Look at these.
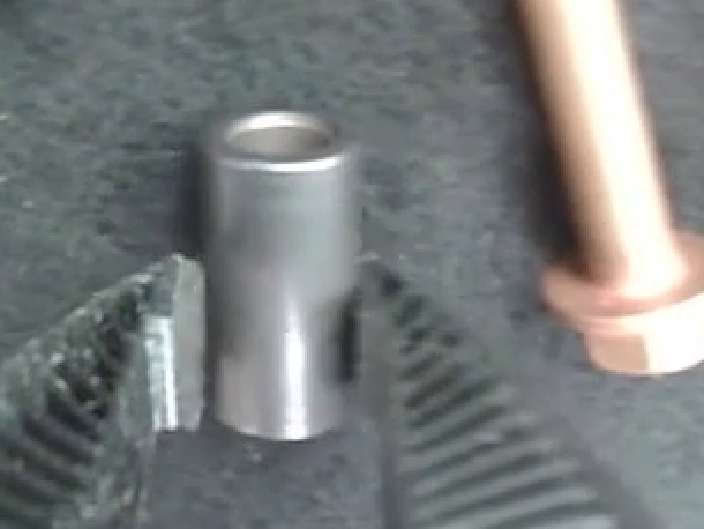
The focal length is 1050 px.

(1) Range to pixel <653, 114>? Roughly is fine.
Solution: 137 millimeters.
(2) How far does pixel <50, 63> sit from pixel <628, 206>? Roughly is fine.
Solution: 76 millimeters.
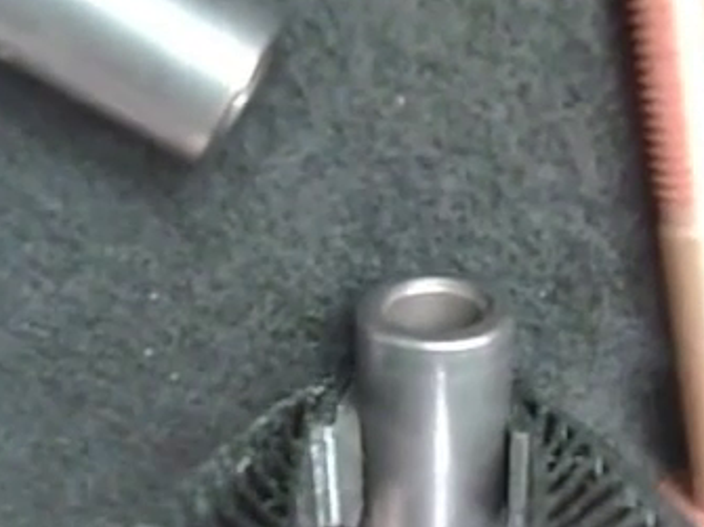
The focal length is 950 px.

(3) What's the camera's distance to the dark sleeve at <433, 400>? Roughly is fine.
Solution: 110 millimeters.
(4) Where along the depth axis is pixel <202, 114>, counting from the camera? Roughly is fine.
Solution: 106 millimeters.
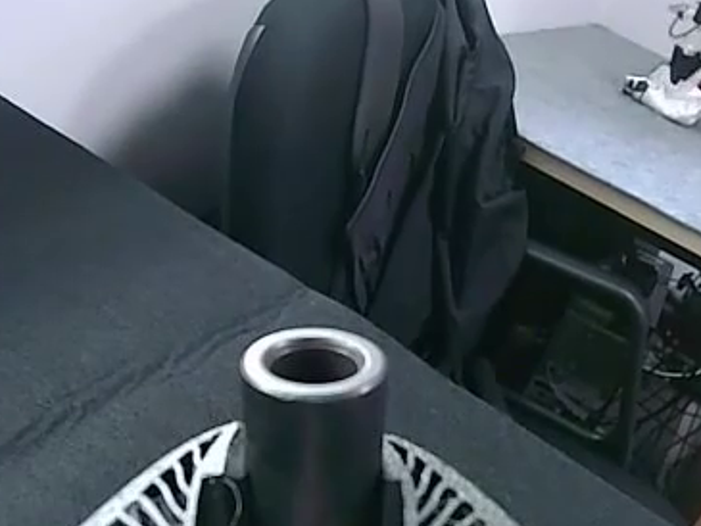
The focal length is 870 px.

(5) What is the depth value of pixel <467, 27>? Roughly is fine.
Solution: 985 millimeters.
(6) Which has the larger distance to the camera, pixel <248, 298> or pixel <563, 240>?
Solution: Pixel <563, 240>.
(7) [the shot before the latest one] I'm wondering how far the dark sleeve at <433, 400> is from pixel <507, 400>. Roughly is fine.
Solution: 12 millimeters.
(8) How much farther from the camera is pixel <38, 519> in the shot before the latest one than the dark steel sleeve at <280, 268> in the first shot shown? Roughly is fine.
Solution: 29 millimeters.
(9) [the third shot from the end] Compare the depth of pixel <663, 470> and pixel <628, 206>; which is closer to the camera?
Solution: Pixel <628, 206>.
